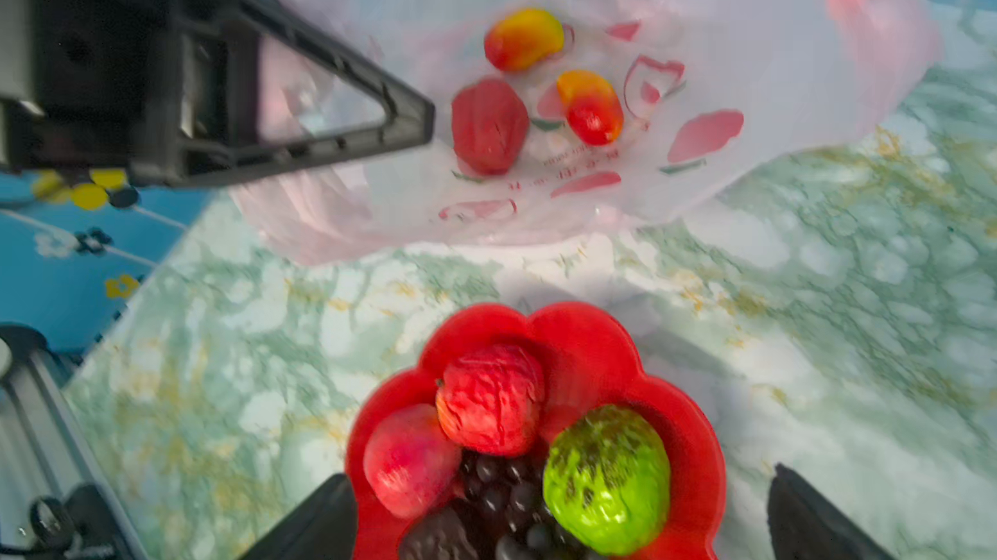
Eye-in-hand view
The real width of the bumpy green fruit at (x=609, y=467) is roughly 6.9cm.
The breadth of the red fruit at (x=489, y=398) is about 6.5cm.
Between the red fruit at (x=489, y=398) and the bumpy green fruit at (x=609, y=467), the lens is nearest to the bumpy green fruit.
